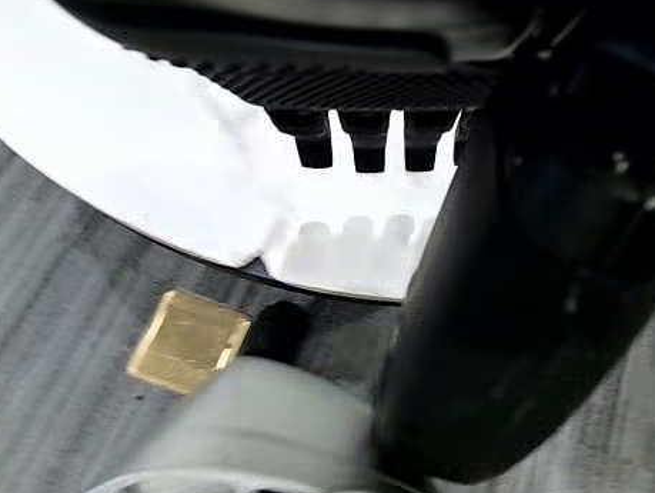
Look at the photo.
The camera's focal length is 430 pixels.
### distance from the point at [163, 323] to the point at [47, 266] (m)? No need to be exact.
0.19 meters

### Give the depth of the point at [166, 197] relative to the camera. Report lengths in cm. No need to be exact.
30 centimeters

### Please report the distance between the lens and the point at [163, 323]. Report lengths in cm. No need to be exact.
67 centimeters

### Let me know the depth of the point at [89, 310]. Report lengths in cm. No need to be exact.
69 centimeters

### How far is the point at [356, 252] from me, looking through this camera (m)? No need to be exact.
0.29 meters

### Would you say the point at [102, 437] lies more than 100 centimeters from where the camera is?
No

